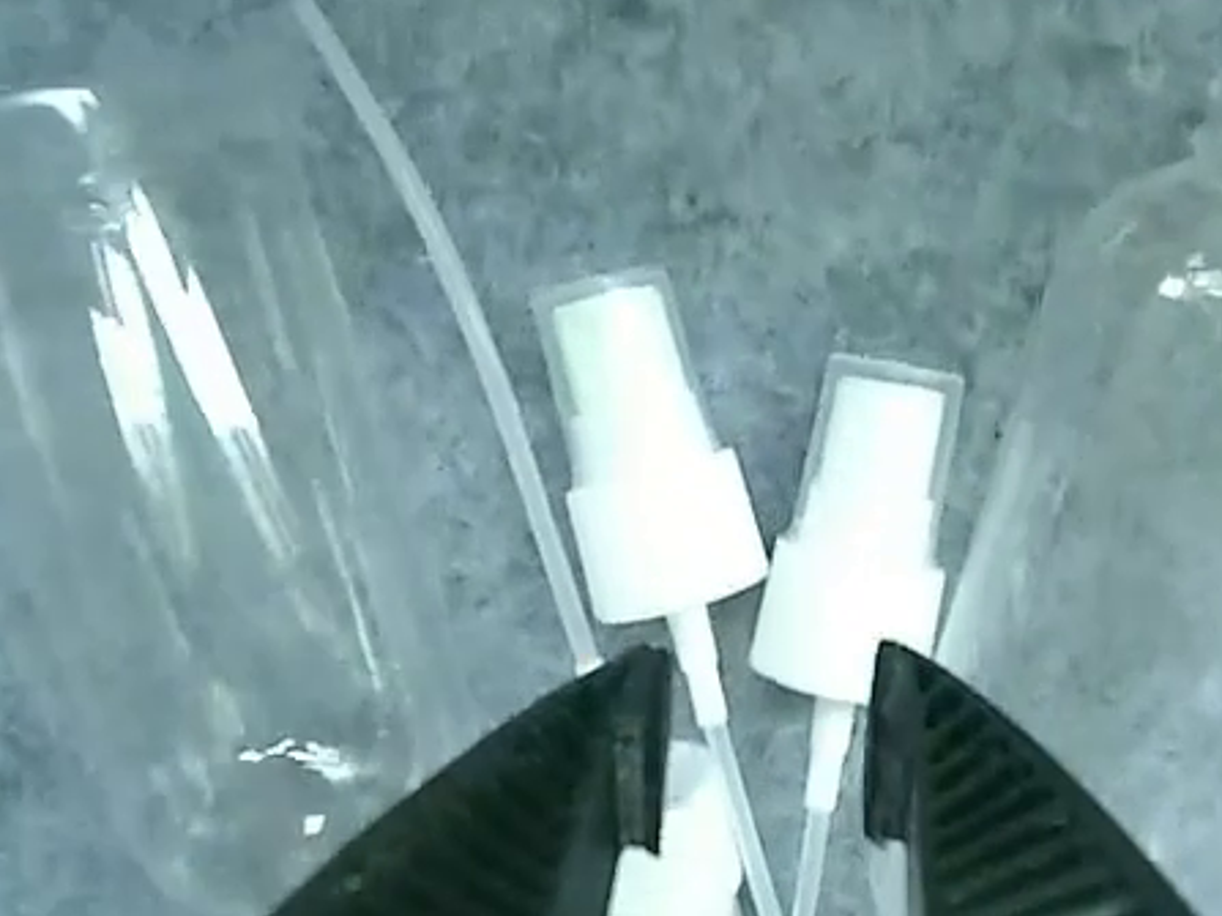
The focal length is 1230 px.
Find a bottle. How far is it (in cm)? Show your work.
Location: (121, 252)
Opposite edges: (13, 539), (382, 438)
Span in the image = √((382 − 13)² + (539 − 438)²) = 383 px
True span ≈ 5.2 cm
Distance from the camera = focal length × true span / span in the image = 1230 × 5.2 / 383 = 16.7 cm
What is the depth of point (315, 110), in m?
0.160
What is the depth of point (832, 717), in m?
0.157
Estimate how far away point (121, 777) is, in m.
0.172
